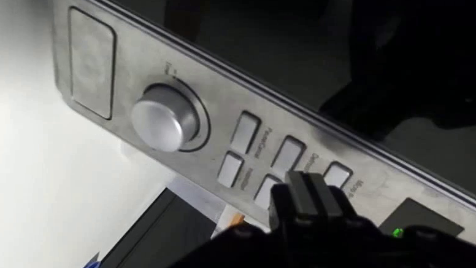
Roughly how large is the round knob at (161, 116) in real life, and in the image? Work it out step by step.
True size ≈ 2.9 cm
Endpoints: (140, 97), (189, 141)
Size in the image = √((189 - 140)² + (141 - 97)²) = 66 px
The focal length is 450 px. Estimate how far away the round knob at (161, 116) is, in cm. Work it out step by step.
Distance = focal length · true size / size in the image = 450 · 2.9 / 66 = 19.8 cm
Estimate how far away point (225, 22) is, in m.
0.169
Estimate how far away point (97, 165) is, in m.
0.421
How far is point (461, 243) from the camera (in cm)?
12.1
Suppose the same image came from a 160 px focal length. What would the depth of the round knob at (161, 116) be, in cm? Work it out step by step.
Distance = focal length · true size / size in the image = 160 · 2.9 / 66 = 7.0 cm
